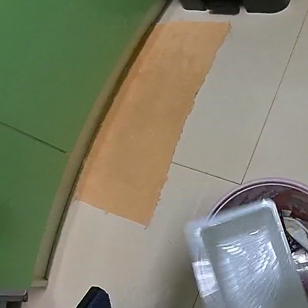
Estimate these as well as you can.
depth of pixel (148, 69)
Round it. 0.87 meters
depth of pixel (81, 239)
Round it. 0.80 meters
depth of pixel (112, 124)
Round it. 0.86 meters
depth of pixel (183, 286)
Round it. 0.60 meters
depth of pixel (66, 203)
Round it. 0.86 meters
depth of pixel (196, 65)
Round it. 0.78 meters
